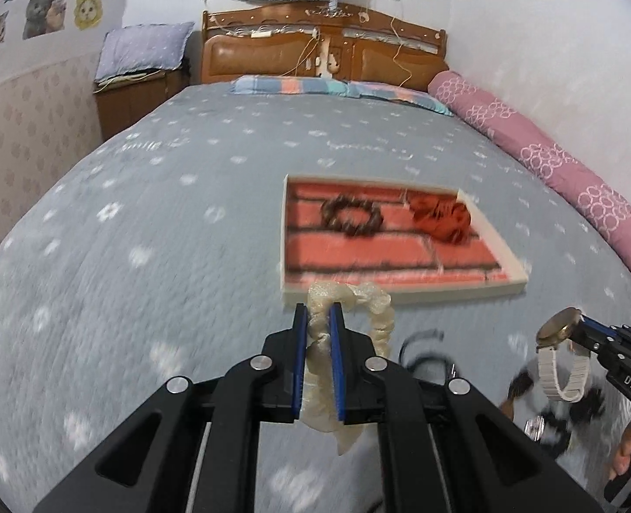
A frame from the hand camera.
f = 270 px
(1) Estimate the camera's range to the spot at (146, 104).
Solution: The camera sees the spot at (146, 104) at a depth of 1246 millimetres.
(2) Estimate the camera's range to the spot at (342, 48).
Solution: The camera sees the spot at (342, 48) at a depth of 1408 millimetres.
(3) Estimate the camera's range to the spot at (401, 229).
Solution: The camera sees the spot at (401, 229) at a depth of 393 millimetres.
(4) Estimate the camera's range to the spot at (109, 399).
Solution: The camera sees the spot at (109, 399) at a depth of 163 millimetres.
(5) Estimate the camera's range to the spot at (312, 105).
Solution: The camera sees the spot at (312, 105) at a depth of 1016 millimetres.
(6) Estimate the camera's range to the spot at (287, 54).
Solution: The camera sees the spot at (287, 54) at a depth of 1376 millimetres.
